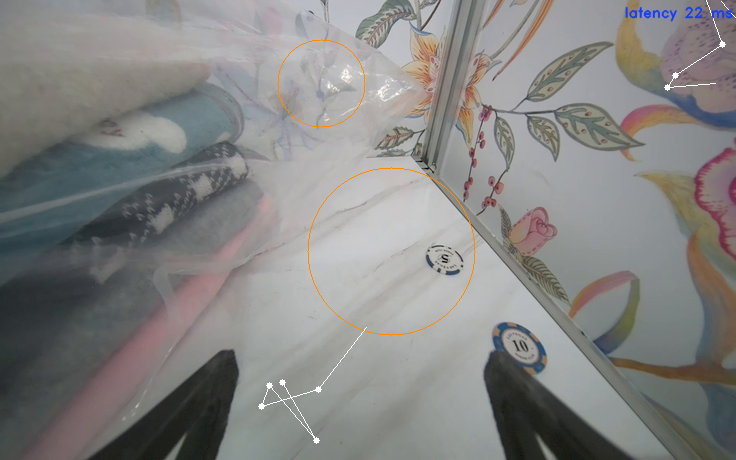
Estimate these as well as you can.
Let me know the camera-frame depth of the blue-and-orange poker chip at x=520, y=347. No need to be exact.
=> 211 mm
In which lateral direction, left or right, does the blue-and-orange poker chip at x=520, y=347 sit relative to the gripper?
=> Right
